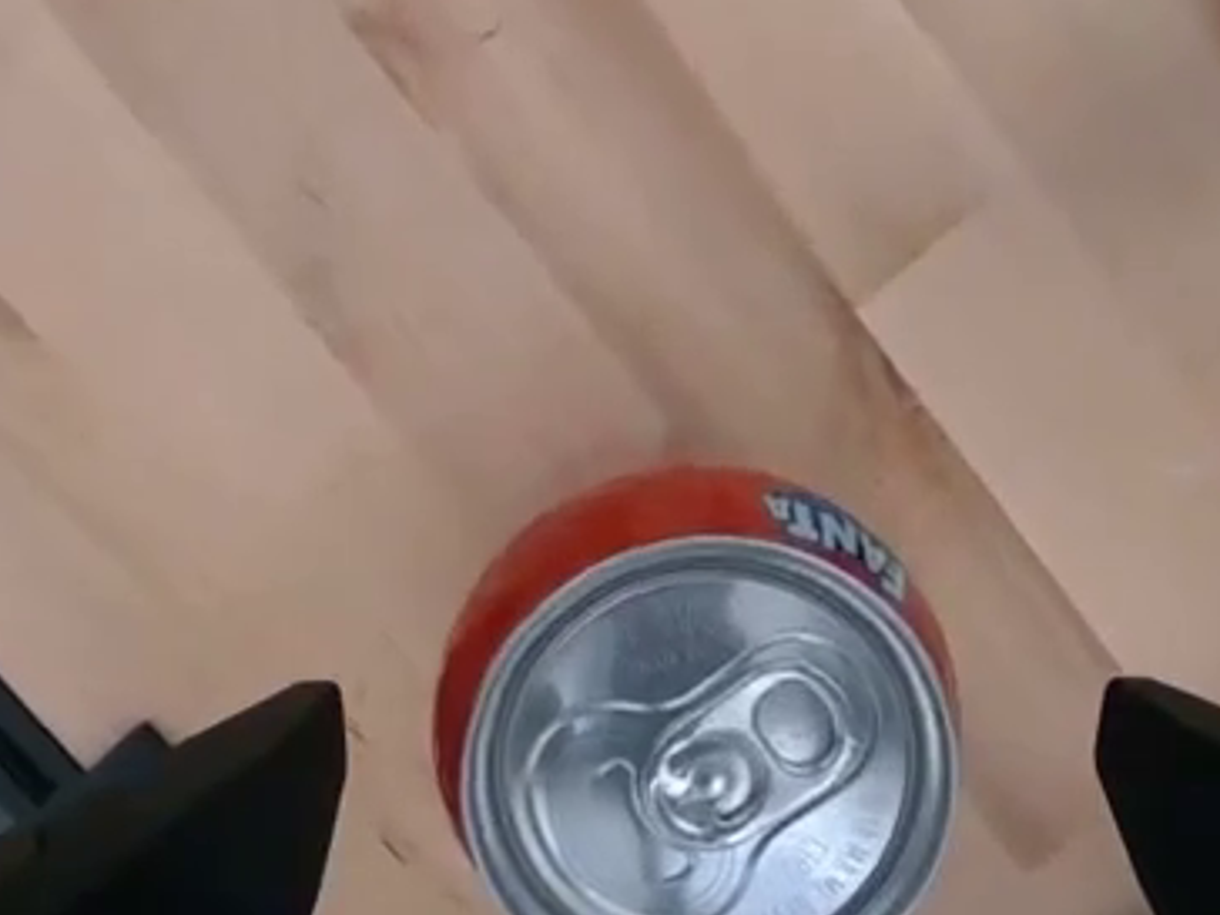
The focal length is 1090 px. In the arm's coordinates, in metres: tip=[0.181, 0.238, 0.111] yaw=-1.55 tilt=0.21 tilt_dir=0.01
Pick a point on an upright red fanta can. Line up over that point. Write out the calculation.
Upright red fanta can: at (702, 745)
Going straight down, the gripper lands at: (728, 699)
Offset right in the picture: about -0.002 m
Offset up in the picture: about -0.005 m
Picture right, in the arm's axes = (cos(yaw), sin(yaw)) = (cos(-1.55), sin(-1.55)) = (0.021, -1.000)
Picture up, in the arm's axes = (-sin(yaw), cos(yaw)) = (1.000, 0.021)
Move = offset right * picture right + offset up * picture up = -0.002 * (0.021, -1.000) + (-0.005) * (1.000, 0.021) = (-0.005, 0.002) m
Goal = tip + move = (0.181, 0.238) + (-0.005, 0.002) = (0.176, 0.240) m
Length of the move = sqrt((-0.005)^2 + 0.002^2) = 0.005 m
Already lined up (within 0.02 m)? 0.005 < 0.02, so yes
